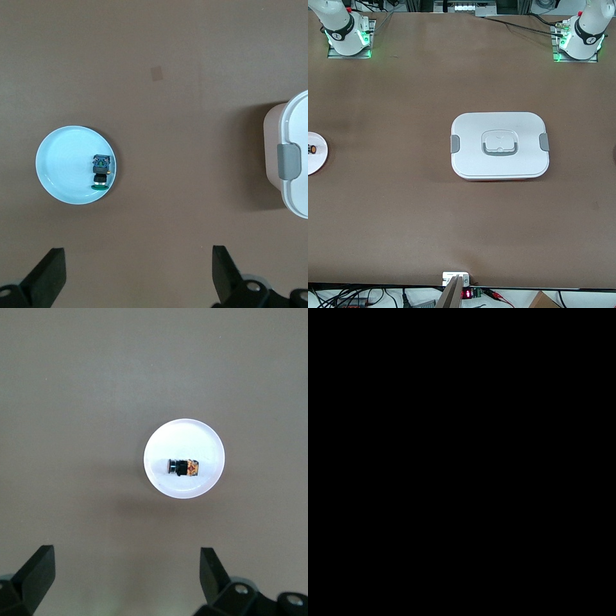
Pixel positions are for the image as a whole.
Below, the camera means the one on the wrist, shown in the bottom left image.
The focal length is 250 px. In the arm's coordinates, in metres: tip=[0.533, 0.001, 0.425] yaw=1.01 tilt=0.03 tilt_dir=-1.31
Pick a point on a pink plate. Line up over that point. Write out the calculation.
Pink plate: pixel (157, 446)
Going straight down, the gripper lands at: (143, 463)
Gap right in the image: about 0.033 m
Gap up in the image: about 0.038 m
Image right, in the arm's axes = (cos(yaw), sin(yaw)) = (cos(1.01), sin(1.01)) = (0.532, 0.847)
Image up, in the arm's axes = (-sin(yaw), cos(yaw)) = (-0.847, 0.532)
Move = gap right * image right + gap up * image up = 0.033 * (0.532, 0.847) + 0.038 * (-0.847, 0.532) = (-0.015, 0.048) m
New position = tip + move = (0.533, 0.001) + (-0.015, 0.048) = (0.518, 0.049) m
Distance to move = sqrt((-0.015)^2 + 0.048^2) = 0.050 m
Lined up to begin with (within 0.02 m)? 0.050 >= 0.02, so no
